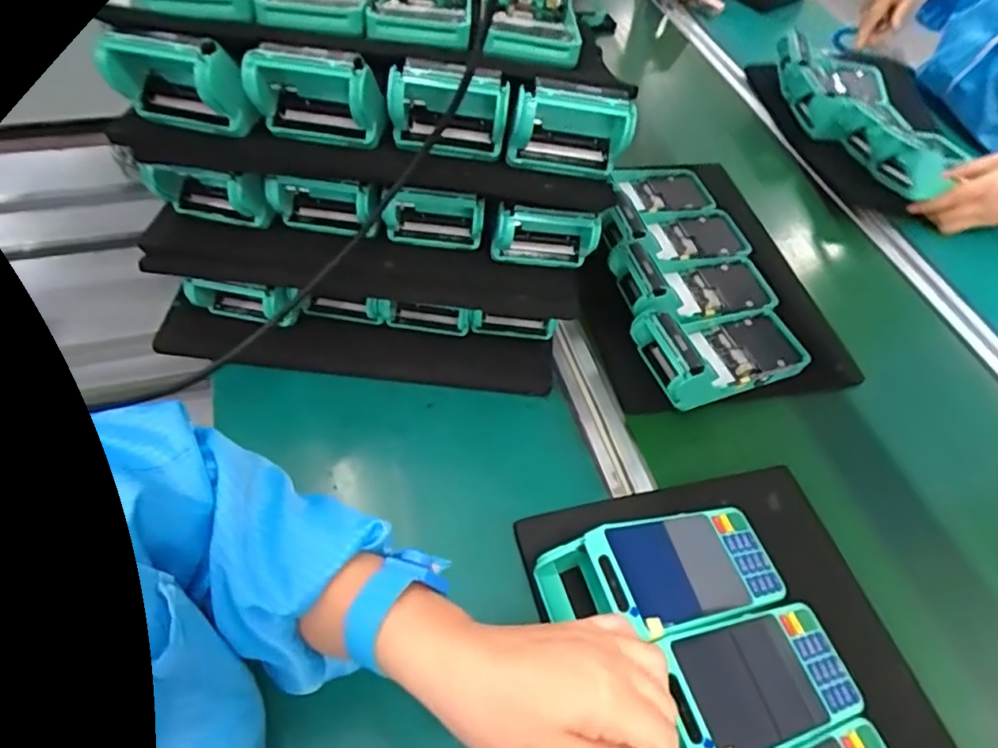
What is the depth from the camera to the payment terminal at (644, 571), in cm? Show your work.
Edge pixels: (539, 593), (772, 561)
True span across the view ≈ 16.4 cm
Span in the image = sqrt((772 - 539)^2 + (593 - 561)^2) = 235 px
Focal length ≈ 620 px
Depth = focal length * true span / span in the image = 620 * 16.4 / 235 = 43.3 cm
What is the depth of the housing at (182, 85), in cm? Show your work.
Edge pixels: (96, 68), (244, 90)
True span across the view ≈ 9.7 cm
Span in the image = sqrt((244 - 96)^2 + (90 - 68)^2) = 150 px
Depth = focal length * true span / span in the image = 620 * 9.7 / 150 = 40.1 cm
